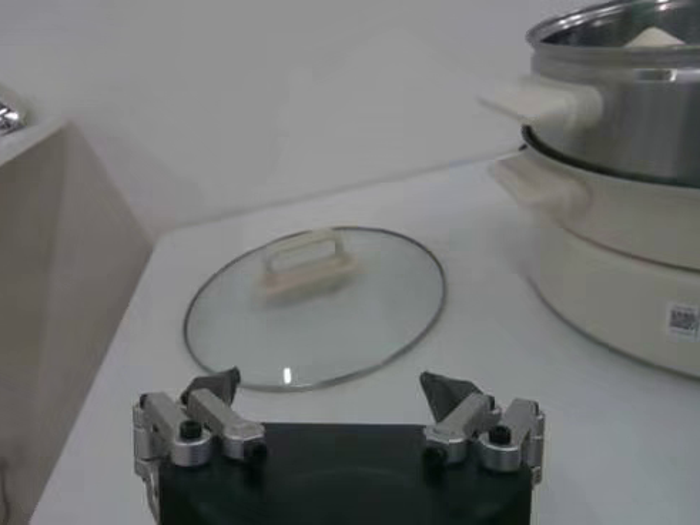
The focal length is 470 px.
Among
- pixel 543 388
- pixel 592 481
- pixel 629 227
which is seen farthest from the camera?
pixel 543 388

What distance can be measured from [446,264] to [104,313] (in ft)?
1.971

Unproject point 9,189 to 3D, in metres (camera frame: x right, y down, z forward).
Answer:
(-0.507, -0.109, 0.655)

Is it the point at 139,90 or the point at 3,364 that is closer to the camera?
the point at 139,90

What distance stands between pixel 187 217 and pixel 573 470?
61.3 cm

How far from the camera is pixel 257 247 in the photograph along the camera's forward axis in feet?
2.053

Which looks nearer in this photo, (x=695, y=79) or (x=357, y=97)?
(x=695, y=79)

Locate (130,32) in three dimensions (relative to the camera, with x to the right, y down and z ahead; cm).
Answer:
(-28.5, -29.8, 58.4)

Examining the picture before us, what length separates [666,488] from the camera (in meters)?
0.281

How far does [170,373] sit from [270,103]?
0.402 m

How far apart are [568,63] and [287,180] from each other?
0.475m

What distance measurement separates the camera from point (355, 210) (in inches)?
26.23

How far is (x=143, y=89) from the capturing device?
2.035 ft

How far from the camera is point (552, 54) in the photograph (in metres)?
0.315

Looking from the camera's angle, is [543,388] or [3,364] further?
[3,364]

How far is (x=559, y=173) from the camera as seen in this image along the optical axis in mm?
337

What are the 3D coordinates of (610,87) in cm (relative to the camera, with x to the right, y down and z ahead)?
(15.0, -10.1, 28.1)

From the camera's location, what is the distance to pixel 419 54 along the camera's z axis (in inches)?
25.70

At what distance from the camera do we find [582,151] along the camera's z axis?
1.043ft

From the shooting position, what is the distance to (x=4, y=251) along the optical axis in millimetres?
701

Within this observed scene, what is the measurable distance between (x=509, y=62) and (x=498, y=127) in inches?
3.62

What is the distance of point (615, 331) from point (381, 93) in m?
0.454

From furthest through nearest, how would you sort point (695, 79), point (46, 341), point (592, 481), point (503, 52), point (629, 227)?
point (46, 341) > point (503, 52) > point (629, 227) > point (592, 481) > point (695, 79)
